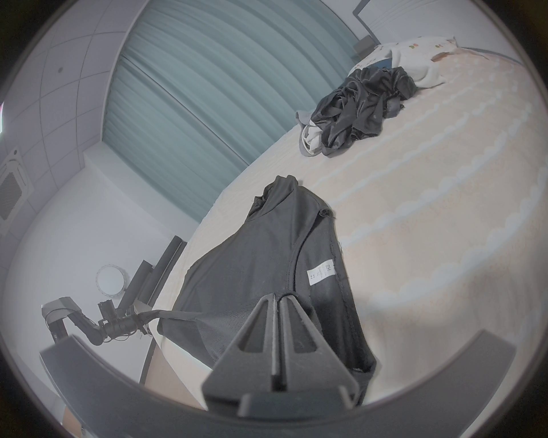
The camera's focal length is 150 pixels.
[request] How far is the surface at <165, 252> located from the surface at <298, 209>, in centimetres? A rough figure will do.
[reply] 256cm
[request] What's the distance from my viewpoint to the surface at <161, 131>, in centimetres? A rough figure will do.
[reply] 146cm
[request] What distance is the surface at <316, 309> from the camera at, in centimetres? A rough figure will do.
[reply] 13cm
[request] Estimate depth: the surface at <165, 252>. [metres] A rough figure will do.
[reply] 2.01m
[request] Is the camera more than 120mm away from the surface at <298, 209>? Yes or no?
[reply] yes
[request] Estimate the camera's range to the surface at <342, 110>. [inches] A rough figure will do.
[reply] 10in
